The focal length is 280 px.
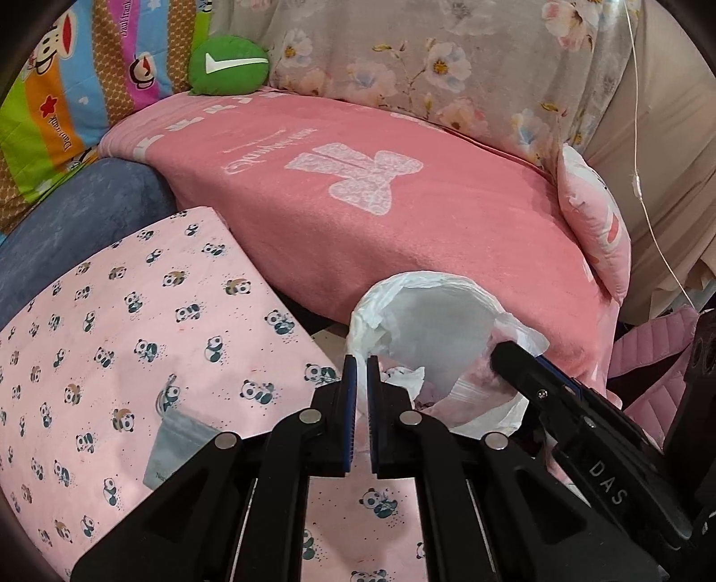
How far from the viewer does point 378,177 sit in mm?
480

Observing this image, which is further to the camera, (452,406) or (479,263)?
(479,263)

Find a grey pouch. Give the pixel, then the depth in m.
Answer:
(180, 441), 0.195 m

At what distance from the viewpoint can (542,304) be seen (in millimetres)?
371

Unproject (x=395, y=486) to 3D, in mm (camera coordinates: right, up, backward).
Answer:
(30, -186, -219)

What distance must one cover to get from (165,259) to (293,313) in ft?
0.969

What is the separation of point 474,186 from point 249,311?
20.49 inches

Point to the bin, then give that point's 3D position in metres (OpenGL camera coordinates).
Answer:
(429, 331), at (0.110, -0.064, -0.458)

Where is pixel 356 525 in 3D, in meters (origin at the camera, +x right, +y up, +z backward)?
(-0.007, -0.214, -0.188)

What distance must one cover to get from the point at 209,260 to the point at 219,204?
18.2 centimetres

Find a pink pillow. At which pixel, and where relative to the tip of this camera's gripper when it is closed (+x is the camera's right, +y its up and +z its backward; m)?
(590,224), offset (0.527, 0.195, -0.337)

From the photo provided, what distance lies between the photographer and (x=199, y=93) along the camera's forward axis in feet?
2.391

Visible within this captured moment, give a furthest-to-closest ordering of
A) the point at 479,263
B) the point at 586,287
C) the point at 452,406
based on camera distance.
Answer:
the point at 586,287 > the point at 479,263 > the point at 452,406

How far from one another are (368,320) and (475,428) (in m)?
0.178

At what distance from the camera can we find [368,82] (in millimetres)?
757

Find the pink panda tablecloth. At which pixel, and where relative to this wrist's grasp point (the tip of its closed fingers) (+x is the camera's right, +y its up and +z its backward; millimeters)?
(134, 322), offset (-289, -2, -126)

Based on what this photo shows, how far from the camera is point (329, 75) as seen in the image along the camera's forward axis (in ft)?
2.587

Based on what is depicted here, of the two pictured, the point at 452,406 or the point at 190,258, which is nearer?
the point at 452,406

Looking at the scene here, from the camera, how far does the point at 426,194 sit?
0.479 meters

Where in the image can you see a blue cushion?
[67, 215]

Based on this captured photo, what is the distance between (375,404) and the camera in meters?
0.084

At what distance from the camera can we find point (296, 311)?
56.5cm
